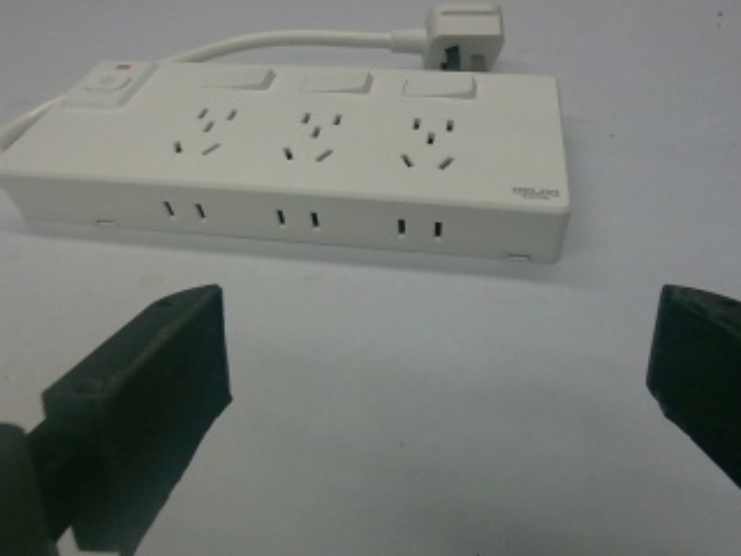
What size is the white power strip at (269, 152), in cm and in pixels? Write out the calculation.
Actual size ≈ 21.0 cm
Edge pixels: (20, 138), (564, 170)
Size in the image = √((564 - 20)² + (170 - 138)²) = 545 px
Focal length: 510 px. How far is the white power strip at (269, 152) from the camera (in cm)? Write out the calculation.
Distance = focal length · actual size / size in the image = 510 · 21.0 / 545 = 19.7 cm
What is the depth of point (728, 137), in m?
0.22
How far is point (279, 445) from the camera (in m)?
0.14
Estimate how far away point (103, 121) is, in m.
0.20
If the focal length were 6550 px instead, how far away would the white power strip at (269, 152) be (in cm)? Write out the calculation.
Distance = focal length · actual size / size in the image = 6550 · 21.0 / 545 = 252.4 cm
